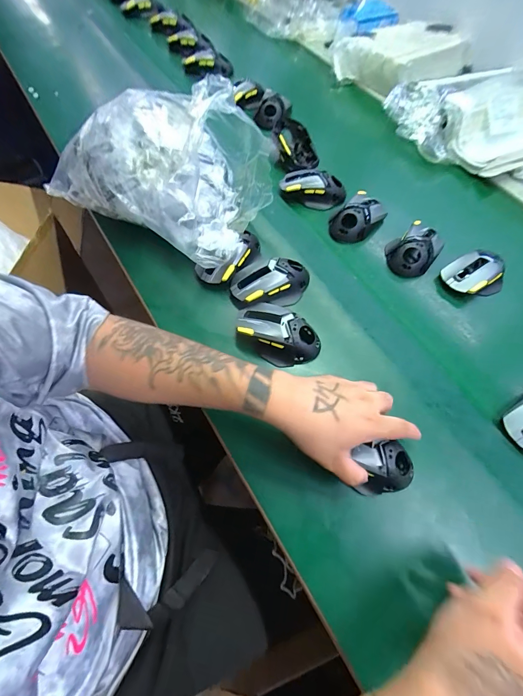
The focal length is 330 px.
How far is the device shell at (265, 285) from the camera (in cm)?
48.6
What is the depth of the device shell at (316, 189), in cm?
58.7
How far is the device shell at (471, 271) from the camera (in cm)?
50.6
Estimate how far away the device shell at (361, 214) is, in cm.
55.7
